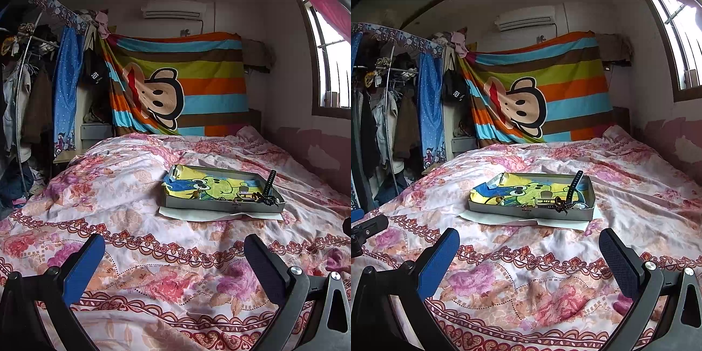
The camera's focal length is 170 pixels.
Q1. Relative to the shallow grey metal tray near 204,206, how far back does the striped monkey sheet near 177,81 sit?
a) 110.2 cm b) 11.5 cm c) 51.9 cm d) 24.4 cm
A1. a)

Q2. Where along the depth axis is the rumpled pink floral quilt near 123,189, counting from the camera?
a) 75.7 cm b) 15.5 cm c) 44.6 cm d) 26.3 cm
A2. c)

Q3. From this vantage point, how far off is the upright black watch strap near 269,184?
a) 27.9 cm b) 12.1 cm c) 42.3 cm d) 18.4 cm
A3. c)

